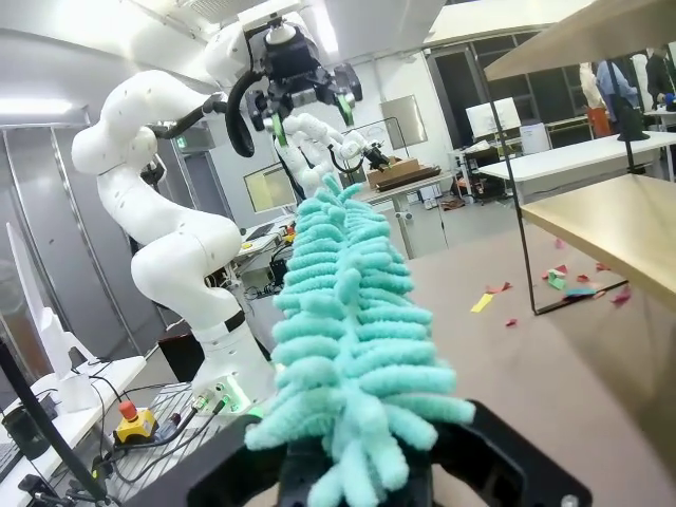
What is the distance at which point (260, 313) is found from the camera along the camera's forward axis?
243.3 centimetres

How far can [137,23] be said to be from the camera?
81.05 inches

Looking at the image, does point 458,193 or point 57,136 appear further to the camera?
point 458,193

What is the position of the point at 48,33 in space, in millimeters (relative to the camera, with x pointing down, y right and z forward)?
(-1439, -1819, 1534)

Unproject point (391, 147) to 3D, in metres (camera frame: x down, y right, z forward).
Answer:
(-1.871, 0.837, 5.886)

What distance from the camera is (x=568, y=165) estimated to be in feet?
4.553

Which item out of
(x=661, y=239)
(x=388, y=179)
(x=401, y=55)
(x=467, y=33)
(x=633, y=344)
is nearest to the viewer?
(x=661, y=239)

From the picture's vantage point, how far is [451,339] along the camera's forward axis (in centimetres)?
52.2

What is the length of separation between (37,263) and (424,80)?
19.341ft

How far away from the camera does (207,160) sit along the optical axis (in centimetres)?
550.5

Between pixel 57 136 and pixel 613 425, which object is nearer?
pixel 613 425

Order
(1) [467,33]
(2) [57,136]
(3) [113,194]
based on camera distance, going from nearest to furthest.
(3) [113,194] < (2) [57,136] < (1) [467,33]

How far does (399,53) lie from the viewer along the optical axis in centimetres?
548.6

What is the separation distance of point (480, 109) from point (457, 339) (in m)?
5.007

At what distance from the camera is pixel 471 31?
4.917 metres

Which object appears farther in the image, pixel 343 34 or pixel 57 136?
pixel 343 34

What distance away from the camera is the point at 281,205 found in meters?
3.043

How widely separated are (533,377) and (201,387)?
651 millimetres

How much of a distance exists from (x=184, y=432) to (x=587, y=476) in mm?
747

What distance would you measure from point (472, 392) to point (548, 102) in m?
6.917

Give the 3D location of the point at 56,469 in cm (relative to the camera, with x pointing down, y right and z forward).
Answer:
(43.6, -60.0, 55.7)

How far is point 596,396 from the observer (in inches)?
12.17

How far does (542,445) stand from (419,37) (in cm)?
575.3
